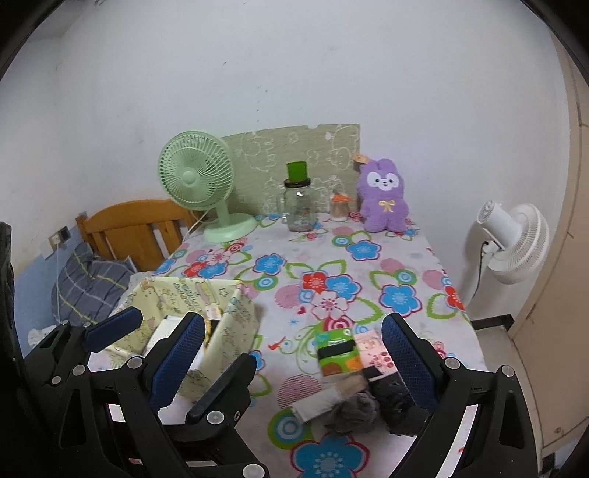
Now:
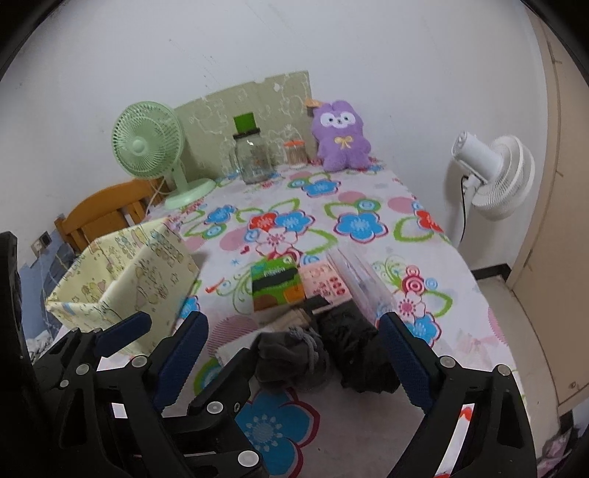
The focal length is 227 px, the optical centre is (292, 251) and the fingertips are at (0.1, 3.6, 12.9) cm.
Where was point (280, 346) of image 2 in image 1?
[357, 410]
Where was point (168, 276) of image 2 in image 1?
[241, 337]
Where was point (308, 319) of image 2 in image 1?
[365, 384]
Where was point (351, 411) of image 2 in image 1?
[390, 447]
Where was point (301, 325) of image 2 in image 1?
[363, 391]
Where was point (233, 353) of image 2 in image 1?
[312, 412]
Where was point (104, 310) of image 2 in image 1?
[198, 377]
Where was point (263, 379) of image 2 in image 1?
[340, 430]
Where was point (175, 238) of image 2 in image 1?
[246, 301]
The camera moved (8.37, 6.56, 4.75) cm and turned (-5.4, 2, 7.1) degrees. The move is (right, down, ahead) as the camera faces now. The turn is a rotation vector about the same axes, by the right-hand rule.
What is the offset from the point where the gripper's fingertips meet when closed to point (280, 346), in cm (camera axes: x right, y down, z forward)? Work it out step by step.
Same point in image 1: (357, 410)
Lens distortion: too large to triangulate
Estimated depth: about 14.6 cm
Right of the camera: about -0.8 cm
Down from the camera: about 6.5 cm
From the fingertips = (right, down, depth) - fingertips = (-0.8, 6.5, 14.6) - (0.1, 3.6, 12.9) = (-0.9, 2.9, 1.7) cm
Would the fingertips close on that exact spot? no
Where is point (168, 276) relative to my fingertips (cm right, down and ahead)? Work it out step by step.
Same point in image 1: (241, 337)
Lens distortion: too large to triangulate
Estimated depth: about 24.3 cm
Right of the camera: about -14.9 cm
Down from the camera: about 2.9 cm
From the fingertips = (right, down, depth) - fingertips = (-14.9, 2.9, 24.3) - (0.1, 3.6, 12.9) = (-15.0, -0.7, 11.4) cm
Would the fingertips close on that exact spot? no
